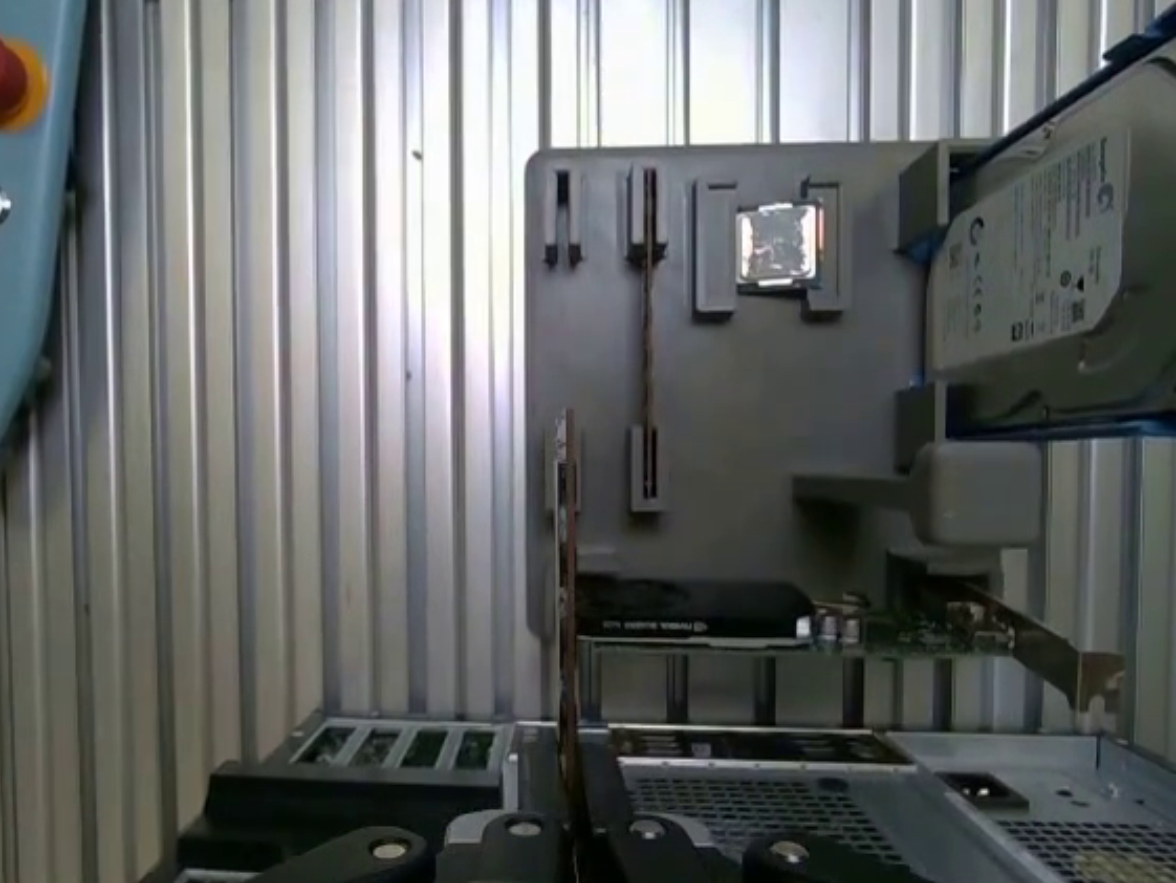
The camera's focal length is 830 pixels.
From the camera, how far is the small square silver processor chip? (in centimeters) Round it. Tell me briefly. It's about 35 centimeters away.
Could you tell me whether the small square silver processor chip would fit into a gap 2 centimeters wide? No
